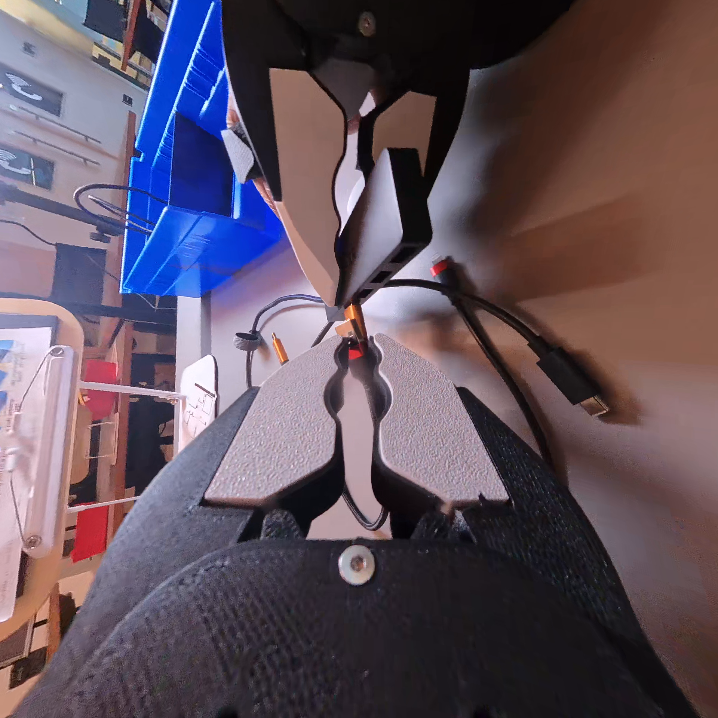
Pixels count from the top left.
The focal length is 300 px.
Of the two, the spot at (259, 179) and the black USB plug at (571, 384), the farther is the spot at (259, 179).
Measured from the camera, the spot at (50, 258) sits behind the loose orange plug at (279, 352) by one hundred thirty-two inches.
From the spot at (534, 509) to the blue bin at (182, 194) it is eighteen inches.
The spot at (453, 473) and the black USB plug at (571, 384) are three inches apart.
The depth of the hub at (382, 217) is four inches.
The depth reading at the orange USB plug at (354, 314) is six inches.
